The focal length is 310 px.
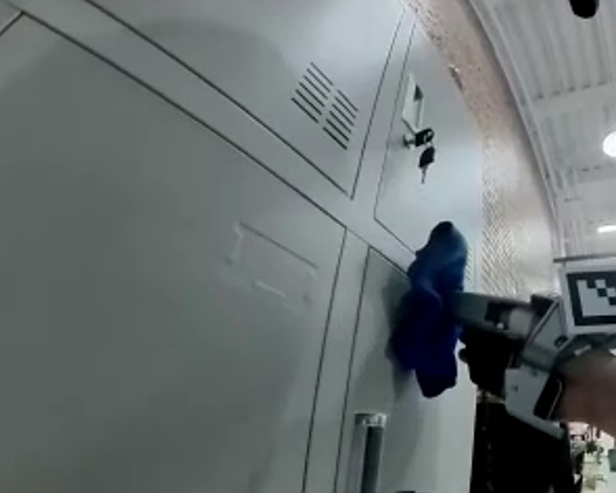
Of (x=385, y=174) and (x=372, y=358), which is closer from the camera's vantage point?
(x=372, y=358)

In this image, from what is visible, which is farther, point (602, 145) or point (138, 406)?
point (602, 145)

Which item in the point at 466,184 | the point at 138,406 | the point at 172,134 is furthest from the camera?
the point at 466,184

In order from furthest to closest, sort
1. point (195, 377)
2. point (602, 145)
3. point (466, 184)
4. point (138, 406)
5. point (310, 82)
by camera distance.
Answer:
point (602, 145) → point (466, 184) → point (310, 82) → point (195, 377) → point (138, 406)

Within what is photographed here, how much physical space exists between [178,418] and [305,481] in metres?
0.100

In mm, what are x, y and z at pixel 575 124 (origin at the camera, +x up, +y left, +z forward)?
(2139, -3681, 3686)

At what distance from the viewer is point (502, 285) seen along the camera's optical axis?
1928 millimetres

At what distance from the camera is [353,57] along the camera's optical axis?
34.4 centimetres

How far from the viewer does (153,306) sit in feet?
0.533

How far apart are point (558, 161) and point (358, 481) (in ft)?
18.891

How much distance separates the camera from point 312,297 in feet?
0.757

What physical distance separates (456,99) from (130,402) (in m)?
0.658

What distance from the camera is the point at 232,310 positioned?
7.49 inches

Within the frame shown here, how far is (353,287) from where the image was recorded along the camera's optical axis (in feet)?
0.862

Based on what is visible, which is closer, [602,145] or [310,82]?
[310,82]

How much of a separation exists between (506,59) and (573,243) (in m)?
3.532

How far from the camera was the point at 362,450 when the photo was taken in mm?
219

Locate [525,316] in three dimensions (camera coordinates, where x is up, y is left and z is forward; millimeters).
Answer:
(-54, -191, 232)

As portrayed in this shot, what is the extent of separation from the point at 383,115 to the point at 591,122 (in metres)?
5.352

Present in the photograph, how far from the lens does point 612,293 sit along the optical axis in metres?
0.183

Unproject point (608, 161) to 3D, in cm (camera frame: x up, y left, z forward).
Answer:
(174.4, -447.5, 366.9)

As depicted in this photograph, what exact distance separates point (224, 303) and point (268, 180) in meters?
0.091

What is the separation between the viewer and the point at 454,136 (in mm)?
512
